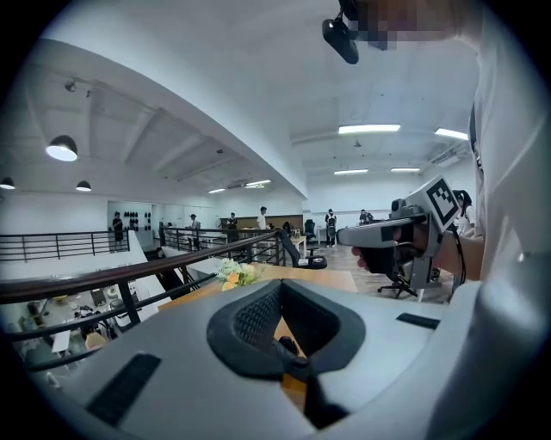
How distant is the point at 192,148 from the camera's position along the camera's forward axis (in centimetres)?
334.2

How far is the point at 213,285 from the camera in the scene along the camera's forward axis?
823 millimetres

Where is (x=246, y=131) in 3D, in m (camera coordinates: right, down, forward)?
(-0.398, -1.158, 1.534)

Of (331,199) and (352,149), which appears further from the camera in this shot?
(331,199)

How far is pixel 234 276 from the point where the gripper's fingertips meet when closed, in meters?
0.336

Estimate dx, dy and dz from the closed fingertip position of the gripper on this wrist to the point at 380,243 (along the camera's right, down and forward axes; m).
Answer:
(0.121, -0.020, 0.024)

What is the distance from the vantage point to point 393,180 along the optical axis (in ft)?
16.688

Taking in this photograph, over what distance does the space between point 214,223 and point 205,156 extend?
12.187 feet

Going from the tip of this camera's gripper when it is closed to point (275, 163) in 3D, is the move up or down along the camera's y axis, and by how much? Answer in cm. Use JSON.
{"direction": "up", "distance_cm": 113.3}

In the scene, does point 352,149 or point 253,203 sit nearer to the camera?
point 352,149

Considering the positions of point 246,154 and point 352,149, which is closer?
point 246,154

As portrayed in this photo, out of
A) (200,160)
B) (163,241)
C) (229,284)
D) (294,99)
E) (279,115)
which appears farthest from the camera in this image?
(163,241)

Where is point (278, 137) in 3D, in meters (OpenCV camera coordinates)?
(0.049, -1.897, 2.785)

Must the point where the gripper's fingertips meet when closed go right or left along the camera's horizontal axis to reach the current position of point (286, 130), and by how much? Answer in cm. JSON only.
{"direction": "right", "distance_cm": 25.9}

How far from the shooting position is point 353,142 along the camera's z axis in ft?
11.367

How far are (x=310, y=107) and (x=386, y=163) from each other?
15.652 ft

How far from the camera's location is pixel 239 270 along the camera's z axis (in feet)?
1.398

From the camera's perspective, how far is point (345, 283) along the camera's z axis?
84.6cm

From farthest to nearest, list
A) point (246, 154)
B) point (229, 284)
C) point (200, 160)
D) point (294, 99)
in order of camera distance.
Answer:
1. point (200, 160)
2. point (294, 99)
3. point (246, 154)
4. point (229, 284)

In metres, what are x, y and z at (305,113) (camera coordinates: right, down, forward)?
(0.664, -2.417, 2.496)

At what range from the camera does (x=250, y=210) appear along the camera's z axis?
6.736m

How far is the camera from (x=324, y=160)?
483.5 cm

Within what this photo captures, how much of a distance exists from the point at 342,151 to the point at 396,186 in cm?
384.2

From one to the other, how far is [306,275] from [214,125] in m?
1.677

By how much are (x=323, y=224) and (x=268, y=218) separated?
2787 millimetres

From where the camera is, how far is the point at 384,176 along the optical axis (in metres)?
5.246

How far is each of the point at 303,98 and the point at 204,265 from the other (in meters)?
5.090
